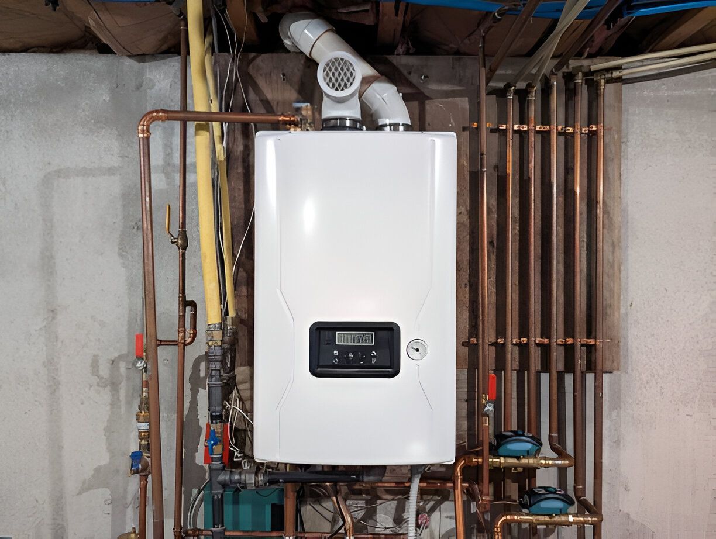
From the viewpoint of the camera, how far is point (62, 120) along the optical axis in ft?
4.63

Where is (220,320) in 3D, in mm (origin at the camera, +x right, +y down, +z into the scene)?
(-345, 129, 1176)

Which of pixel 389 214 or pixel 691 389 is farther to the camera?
pixel 691 389

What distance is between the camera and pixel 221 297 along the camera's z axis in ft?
4.31

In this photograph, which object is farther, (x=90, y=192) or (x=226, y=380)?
(x=90, y=192)

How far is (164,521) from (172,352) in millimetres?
475

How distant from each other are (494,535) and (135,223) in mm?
1344

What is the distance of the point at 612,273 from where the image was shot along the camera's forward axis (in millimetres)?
1384

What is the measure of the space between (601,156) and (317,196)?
2.84 feet

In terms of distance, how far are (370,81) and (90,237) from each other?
0.95m

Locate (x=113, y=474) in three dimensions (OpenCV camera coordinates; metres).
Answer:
(-0.74, 0.62, 1.42)

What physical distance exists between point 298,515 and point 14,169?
1350 mm

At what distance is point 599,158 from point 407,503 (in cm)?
116

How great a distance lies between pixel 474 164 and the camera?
139 centimetres

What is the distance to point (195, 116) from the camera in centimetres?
111

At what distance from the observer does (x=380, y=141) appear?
102 cm

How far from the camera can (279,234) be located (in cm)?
103

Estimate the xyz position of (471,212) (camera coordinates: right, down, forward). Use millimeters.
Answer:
(340, -170, 1394)

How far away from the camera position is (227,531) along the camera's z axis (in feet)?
4.21

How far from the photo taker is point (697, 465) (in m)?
1.42
